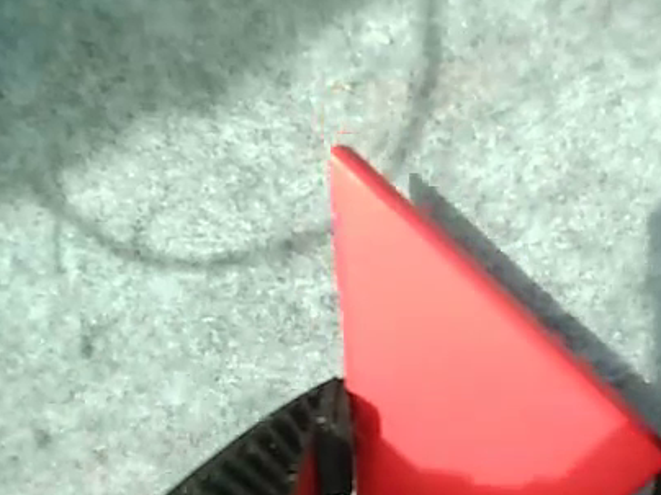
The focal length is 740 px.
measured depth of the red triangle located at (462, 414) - 11.9 cm.
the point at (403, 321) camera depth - 12.1 cm.
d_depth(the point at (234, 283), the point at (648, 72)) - 2.6 cm.
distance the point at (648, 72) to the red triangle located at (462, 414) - 6.8 cm.
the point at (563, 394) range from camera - 11.3 cm.
